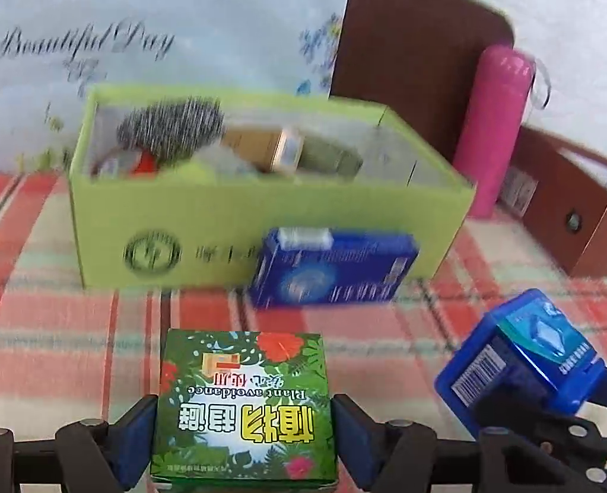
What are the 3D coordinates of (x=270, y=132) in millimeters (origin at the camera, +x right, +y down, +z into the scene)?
(-23, -86, 324)

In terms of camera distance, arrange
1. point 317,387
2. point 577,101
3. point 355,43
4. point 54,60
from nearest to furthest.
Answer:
point 317,387 < point 54,60 < point 355,43 < point 577,101

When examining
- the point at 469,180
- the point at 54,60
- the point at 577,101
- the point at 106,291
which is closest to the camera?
the point at 106,291

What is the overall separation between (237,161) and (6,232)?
191 mm

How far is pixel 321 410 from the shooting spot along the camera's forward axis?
0.447 ft

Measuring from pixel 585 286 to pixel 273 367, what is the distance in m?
0.446

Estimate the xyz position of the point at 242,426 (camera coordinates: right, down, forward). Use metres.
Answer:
(-0.018, 0.055, 0.127)

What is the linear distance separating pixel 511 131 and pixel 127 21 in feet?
1.302

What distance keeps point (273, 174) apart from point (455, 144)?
0.285 m

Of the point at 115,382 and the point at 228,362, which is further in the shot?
the point at 115,382

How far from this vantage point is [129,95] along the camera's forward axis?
1.118ft

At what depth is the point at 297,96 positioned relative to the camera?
0.391m

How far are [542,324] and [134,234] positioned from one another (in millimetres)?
222

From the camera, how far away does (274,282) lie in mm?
277

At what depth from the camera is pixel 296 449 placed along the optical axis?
0.124 m

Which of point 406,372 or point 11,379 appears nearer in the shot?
point 11,379

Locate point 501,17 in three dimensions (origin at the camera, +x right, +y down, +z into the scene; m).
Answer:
(0.232, -0.264, 0.419)

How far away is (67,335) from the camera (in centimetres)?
23.3

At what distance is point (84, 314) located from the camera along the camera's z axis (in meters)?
0.249

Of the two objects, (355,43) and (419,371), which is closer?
(419,371)

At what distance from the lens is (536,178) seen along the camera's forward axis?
19.02 inches

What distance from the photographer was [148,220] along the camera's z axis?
245 millimetres

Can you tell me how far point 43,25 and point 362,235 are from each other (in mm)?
331
